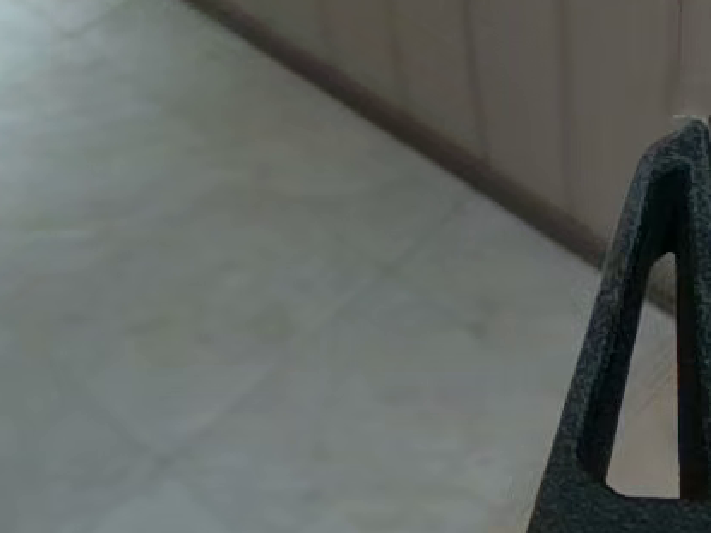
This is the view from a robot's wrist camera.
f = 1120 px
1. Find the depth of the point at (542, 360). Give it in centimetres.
118.5cm
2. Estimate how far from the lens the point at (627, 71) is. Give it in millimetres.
964mm
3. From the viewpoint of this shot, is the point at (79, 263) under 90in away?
yes
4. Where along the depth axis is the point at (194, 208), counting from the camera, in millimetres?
1434mm
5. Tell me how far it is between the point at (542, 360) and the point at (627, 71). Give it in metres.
0.355m
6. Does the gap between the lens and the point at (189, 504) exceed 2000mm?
no
